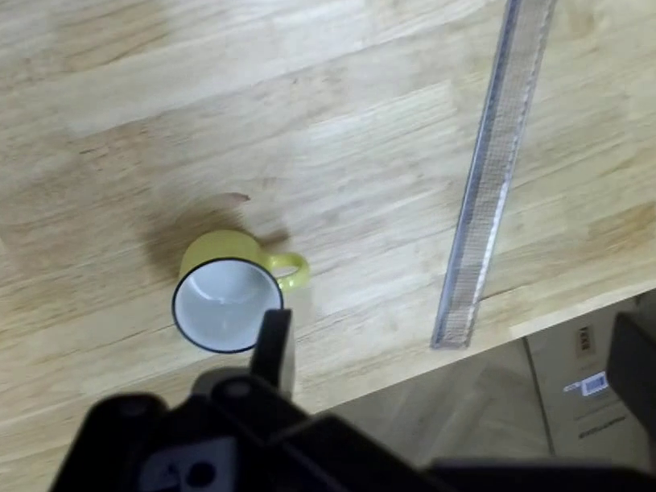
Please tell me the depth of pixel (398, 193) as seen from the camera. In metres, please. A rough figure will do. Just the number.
0.60
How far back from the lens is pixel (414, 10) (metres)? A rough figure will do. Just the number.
0.54
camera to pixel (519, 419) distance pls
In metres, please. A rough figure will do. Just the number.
1.74
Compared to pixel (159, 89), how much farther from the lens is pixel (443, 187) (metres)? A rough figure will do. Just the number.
0.09
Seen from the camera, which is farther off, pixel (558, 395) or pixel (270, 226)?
pixel (558, 395)
